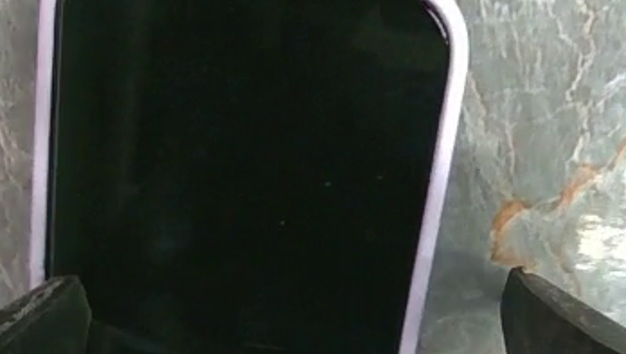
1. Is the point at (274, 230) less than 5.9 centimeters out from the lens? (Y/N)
N
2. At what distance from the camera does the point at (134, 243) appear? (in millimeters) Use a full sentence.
The camera is separated from the point at (134, 243) by 150 millimeters.
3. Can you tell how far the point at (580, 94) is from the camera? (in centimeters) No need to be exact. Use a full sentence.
The camera sees the point at (580, 94) at a depth of 14 centimeters.
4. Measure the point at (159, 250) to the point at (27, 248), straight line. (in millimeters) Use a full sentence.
The distance of the point at (159, 250) from the point at (27, 248) is about 34 millimeters.
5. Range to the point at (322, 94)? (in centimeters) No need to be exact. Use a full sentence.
The point at (322, 94) has a depth from the camera of 14 centimeters.
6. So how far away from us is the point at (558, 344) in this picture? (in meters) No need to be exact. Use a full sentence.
From the lens, the point at (558, 344) is about 0.12 meters away.
